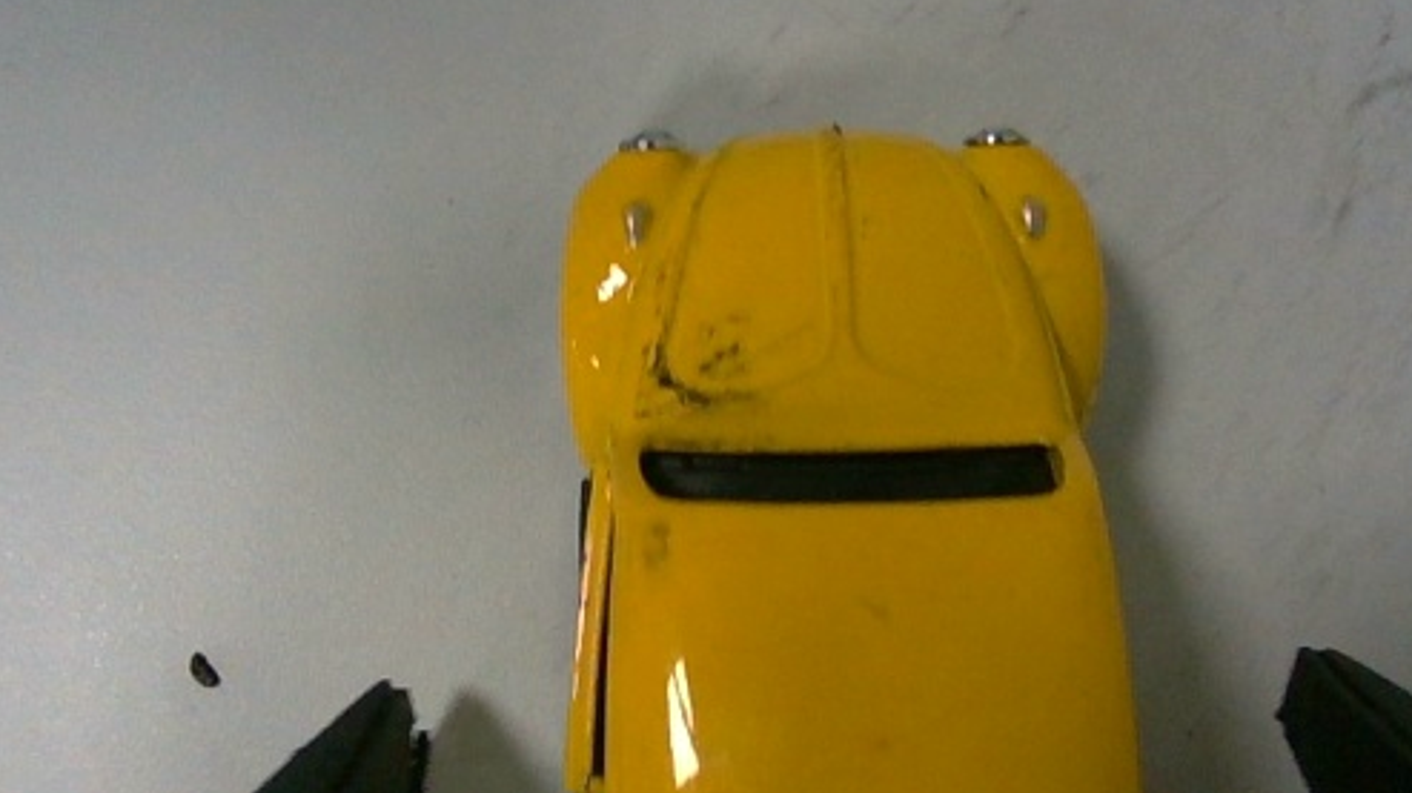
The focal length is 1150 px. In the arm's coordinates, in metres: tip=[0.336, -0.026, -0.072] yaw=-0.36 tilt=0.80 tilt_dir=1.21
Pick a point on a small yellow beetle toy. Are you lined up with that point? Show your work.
Small yellow beetle toy: pixel (854, 740)
Where the gripper would land if lowered straight down: (800, 692)
Gap right in the picture ≈ 0.002 m
Gap up in the picture ≈ -0.005 m
Picture right, in the arm's axes = (cos(yaw), sin(yaw)) = (cos(-0.36), sin(-0.36)) = (0.936, -0.352)
Picture up, in the arm's axes = (-sin(yaw), cos(yaw)) = (0.352, 0.936)
Move = gap right · picture right + gap up · picture up = 0.002 · (0.936, -0.352) + (-0.005) · (0.352, 0.936) = (0.000, -0.005) m
Goal = tip + move = (0.336, -0.026) + (0.000, -0.005) = (0.336, -0.031) m
Distance to move = √(0.000² + (-0.005)²) = 0.005 m
Lined up (within 0.02 m)? 0.005 < 0.02, so yes
